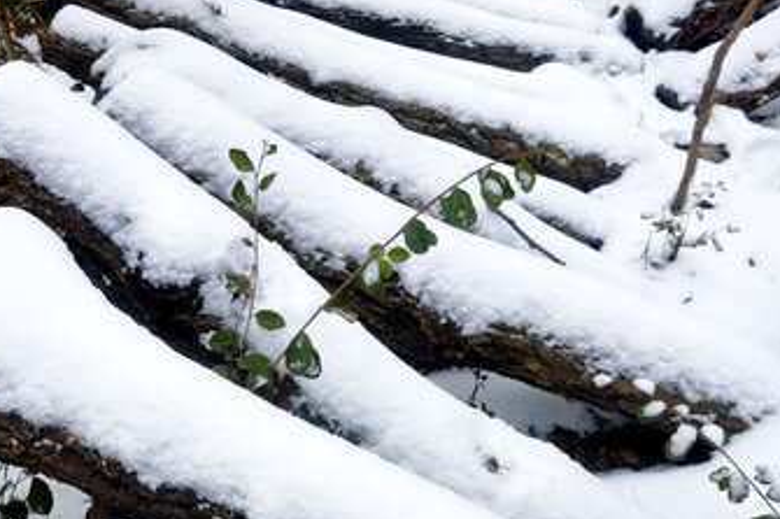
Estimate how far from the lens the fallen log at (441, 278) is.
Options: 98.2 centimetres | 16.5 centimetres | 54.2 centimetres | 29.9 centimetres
98.2 centimetres

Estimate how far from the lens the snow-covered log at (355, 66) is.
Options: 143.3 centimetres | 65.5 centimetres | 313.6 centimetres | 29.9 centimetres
143.3 centimetres

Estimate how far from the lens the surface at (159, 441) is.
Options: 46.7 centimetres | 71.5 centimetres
71.5 centimetres

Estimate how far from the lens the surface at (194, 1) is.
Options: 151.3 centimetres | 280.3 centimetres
151.3 centimetres

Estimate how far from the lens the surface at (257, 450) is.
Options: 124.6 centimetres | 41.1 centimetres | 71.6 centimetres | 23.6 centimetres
71.6 centimetres

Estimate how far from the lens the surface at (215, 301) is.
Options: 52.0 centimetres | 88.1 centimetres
88.1 centimetres

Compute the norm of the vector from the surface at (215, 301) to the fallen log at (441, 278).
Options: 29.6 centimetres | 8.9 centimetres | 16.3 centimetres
29.6 centimetres

